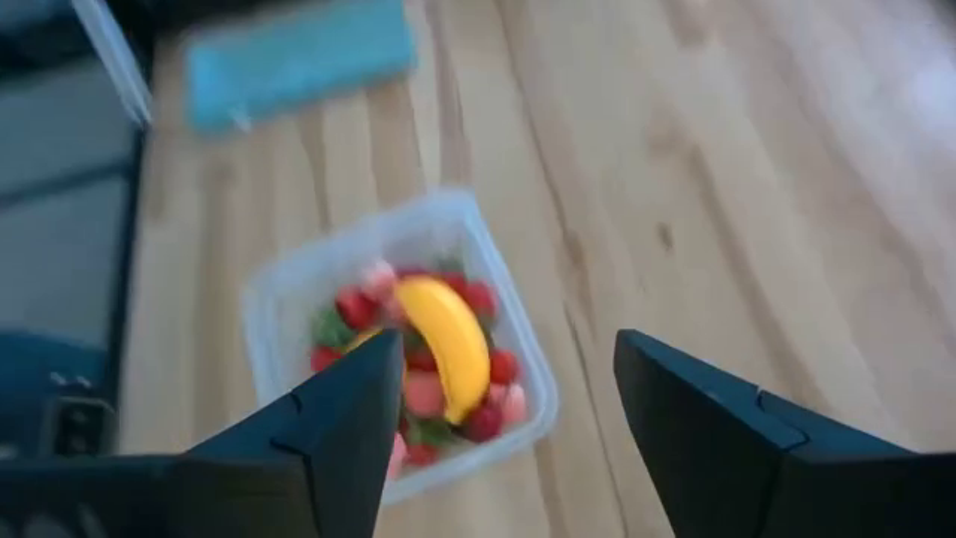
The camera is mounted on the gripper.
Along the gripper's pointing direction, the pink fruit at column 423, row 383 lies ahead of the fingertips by 17.4 cm.
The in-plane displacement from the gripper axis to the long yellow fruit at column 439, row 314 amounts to 3.3 cm to the left and 7.9 cm down.
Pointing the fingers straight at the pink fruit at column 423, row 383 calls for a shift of 4.5 cm to the left and 12.5 cm down.
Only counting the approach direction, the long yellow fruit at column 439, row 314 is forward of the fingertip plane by 18.0 cm.
